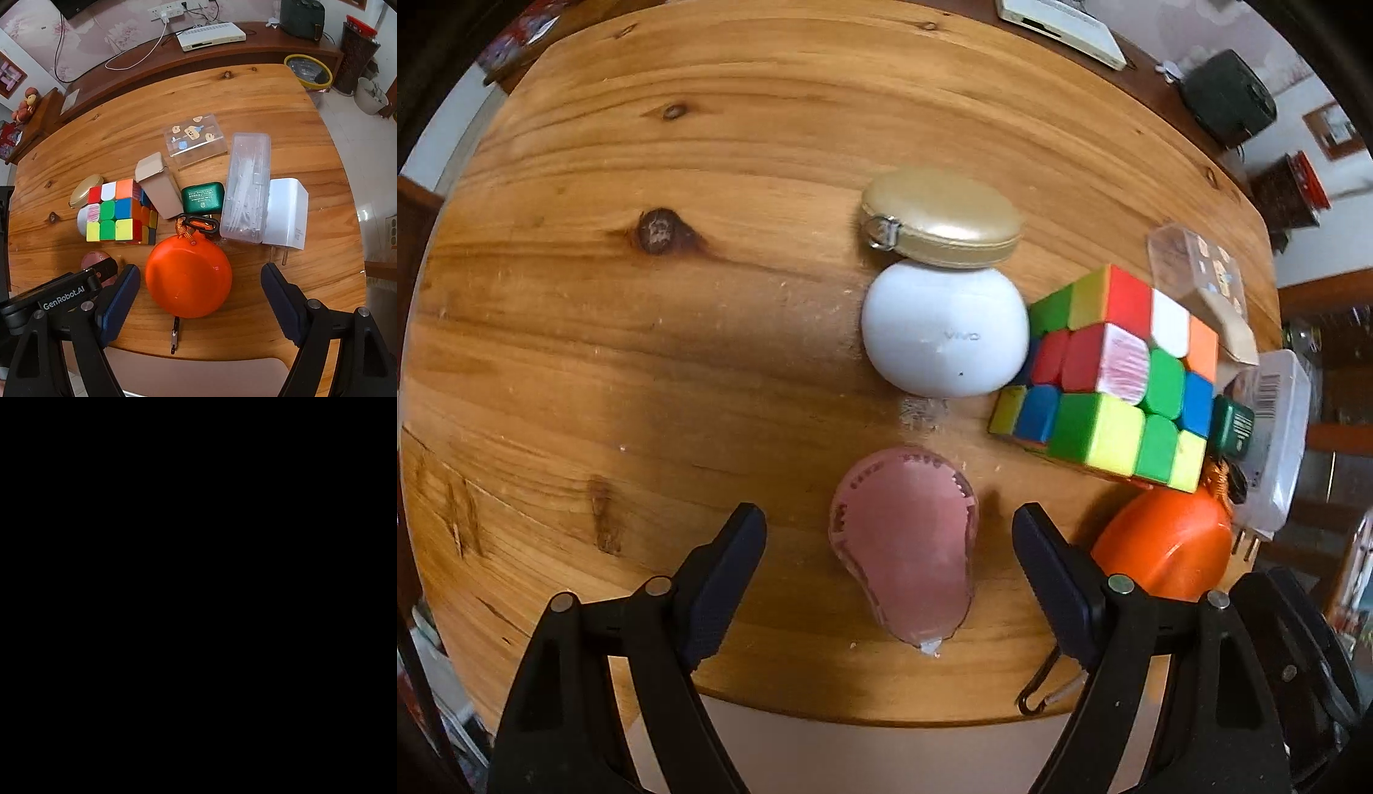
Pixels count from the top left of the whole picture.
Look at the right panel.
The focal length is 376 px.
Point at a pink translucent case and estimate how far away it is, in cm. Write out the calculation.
Position in the image: (903, 551)
Edge pixels: (856, 583), (978, 506)
Size in pixels = sqrt((978 - 856)^2 + (583 - 506)^2) = 144 px
Physical size ≈ 4.4 cm
Depth = focal length * physical size / size in pixels = 376 * 4.4 / 144 = 11.5 cm
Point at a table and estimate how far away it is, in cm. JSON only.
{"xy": [580, 342], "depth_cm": 10.6}
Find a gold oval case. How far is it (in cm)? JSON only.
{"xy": [943, 218], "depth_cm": 9.3}
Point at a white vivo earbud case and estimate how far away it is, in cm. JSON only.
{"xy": [943, 340], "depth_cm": 10.3}
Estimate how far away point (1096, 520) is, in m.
0.14
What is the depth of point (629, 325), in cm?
11.0
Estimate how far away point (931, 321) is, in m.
0.10
